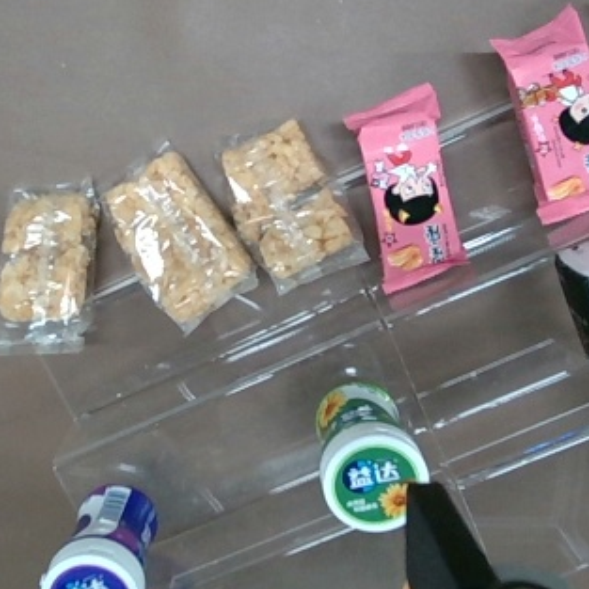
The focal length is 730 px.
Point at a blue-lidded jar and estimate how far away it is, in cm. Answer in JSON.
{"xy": [93, 584], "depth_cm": 38.6}
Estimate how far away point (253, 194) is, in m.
0.48
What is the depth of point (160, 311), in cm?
53.5
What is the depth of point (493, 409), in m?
0.54
